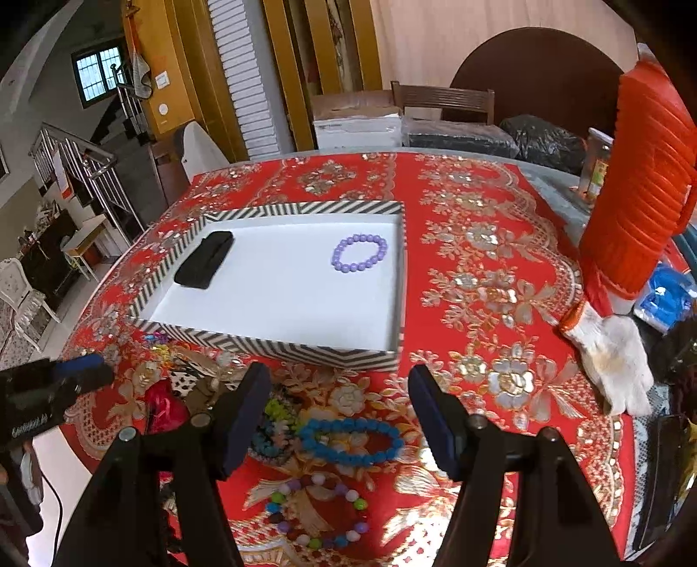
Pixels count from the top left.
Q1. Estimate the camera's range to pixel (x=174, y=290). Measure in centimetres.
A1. 33.6 cm

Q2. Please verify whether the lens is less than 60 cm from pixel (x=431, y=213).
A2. Yes

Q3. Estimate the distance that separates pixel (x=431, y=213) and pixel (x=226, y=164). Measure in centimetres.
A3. 113.2 cm

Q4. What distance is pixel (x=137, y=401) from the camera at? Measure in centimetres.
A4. 22.4 cm

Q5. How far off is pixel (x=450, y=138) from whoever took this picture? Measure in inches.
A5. 22.7 in

